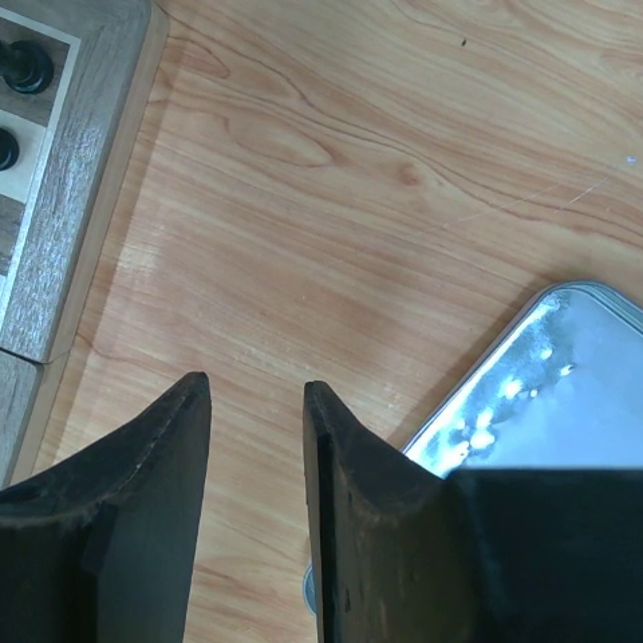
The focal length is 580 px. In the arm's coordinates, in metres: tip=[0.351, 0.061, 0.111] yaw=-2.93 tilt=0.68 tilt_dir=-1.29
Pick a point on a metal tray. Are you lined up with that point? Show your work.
Metal tray: at (592, 394)
Going straight down, the gripper lands at: (279, 316)
Gap right in the image ≈ 0.129 m
Gap up in the image ≈ -0.031 m
Image right, in the arm's axes = (cos(yaw), sin(yaw)) = (cos(-2.93), sin(-2.93)) = (-0.978, -0.210)
Image up, in the arm's axes = (-sin(yaw), cos(yaw)) = (0.210, -0.978)
Move = gap right * image right + gap up * image up = 0.129 * (-0.978, -0.210) + (-0.031) * (0.210, -0.978) = (-0.133, 0.003) m
Target = tip + move = (0.351, 0.061) + (-0.133, 0.003) = (0.218, 0.064) m
Distance to move = sqrt((-0.133)^2 + 0.003^2) = 0.133 m
Lined up (within 0.02 m)? 0.133 >= 0.02, so no
